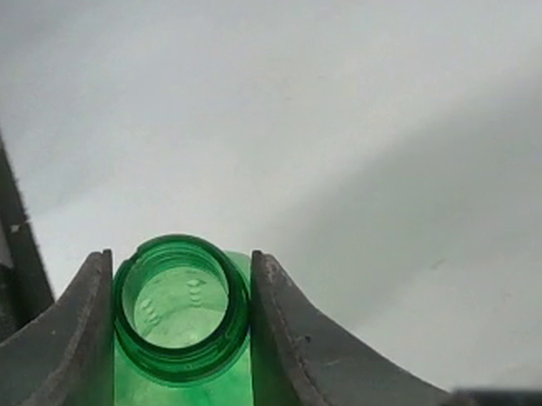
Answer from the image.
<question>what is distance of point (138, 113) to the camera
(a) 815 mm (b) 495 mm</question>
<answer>(b)</answer>
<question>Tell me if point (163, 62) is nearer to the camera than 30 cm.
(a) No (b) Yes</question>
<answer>(a)</answer>
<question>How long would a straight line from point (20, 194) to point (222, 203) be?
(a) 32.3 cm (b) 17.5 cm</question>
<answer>(b)</answer>
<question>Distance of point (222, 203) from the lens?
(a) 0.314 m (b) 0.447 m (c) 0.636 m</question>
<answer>(b)</answer>
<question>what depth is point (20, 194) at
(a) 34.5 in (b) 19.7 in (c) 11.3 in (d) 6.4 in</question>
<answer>(b)</answer>
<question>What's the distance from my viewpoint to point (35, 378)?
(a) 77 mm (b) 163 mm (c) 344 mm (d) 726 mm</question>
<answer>(a)</answer>
